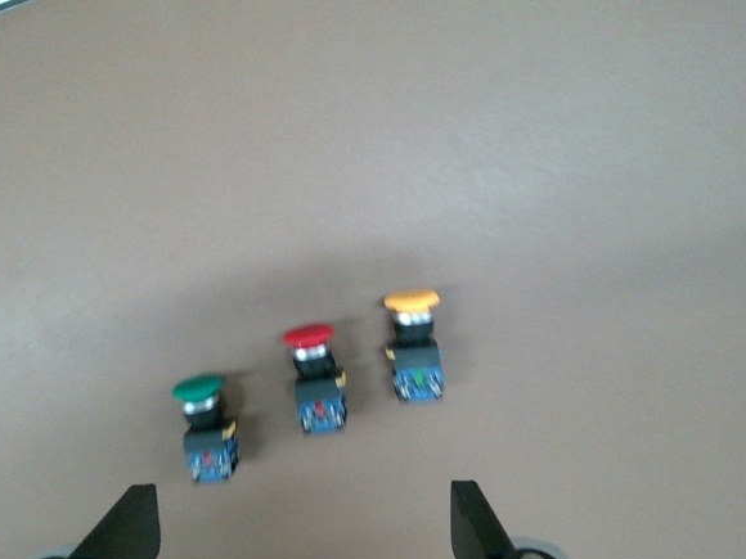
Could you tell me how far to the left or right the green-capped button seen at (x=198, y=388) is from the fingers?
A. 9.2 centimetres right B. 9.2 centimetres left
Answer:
B
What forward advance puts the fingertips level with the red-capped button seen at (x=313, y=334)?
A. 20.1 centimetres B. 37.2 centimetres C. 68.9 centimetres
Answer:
A
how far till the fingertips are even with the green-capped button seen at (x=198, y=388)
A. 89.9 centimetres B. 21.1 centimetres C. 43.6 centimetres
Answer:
B
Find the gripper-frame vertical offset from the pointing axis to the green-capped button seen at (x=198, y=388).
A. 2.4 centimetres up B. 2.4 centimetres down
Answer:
B
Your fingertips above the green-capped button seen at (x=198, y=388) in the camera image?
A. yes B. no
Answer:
B
